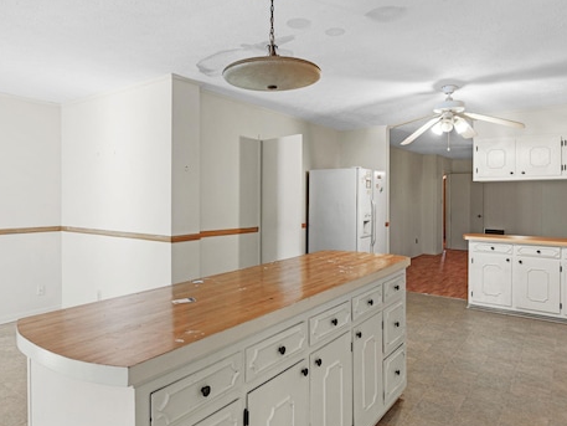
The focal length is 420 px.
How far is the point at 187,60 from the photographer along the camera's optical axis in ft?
10.9

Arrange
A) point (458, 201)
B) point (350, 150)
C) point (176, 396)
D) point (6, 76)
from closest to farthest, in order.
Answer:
point (176, 396) → point (6, 76) → point (350, 150) → point (458, 201)

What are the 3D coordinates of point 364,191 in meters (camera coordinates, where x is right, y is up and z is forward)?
(0.98, 0.27, 5.33)

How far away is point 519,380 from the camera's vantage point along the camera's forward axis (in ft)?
10.9

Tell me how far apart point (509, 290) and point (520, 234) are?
1.89 m

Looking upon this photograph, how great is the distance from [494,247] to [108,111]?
4.58 meters

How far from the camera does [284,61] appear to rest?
1.88 m

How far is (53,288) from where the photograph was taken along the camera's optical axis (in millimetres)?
4732

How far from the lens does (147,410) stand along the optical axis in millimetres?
1103

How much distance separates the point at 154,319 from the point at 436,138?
22.0 ft

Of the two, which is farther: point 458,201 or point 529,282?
point 458,201

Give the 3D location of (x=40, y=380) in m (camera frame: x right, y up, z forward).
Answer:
(-0.79, -0.54, 1.31)

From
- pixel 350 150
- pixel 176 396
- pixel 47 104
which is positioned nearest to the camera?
pixel 176 396

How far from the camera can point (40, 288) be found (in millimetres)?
4605

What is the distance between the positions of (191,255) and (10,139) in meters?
2.42

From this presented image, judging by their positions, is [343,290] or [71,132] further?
[71,132]

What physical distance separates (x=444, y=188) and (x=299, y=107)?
6316mm

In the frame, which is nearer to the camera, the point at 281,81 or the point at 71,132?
the point at 281,81

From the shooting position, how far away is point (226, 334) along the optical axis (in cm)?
135

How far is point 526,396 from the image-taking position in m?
3.06

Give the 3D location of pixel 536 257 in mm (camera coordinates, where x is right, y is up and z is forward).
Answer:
(2732, -480, 4880)

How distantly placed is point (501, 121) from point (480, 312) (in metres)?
2.25

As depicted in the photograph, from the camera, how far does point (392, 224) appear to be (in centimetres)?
821
